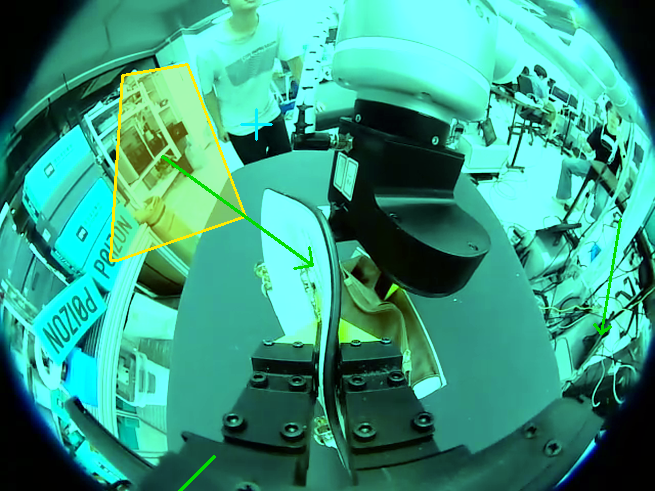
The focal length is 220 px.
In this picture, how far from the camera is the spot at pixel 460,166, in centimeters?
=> 11 cm
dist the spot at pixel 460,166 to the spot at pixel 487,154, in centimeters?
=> 191 cm
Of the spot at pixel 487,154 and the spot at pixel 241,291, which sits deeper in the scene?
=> the spot at pixel 487,154
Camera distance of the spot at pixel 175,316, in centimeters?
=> 105 cm
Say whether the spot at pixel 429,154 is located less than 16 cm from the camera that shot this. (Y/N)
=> Y
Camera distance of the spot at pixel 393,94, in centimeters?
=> 9 cm
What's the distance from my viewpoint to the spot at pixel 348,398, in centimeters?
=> 6 cm
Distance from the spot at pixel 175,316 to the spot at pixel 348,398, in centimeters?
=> 142 cm
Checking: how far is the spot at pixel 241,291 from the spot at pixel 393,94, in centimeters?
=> 39 cm
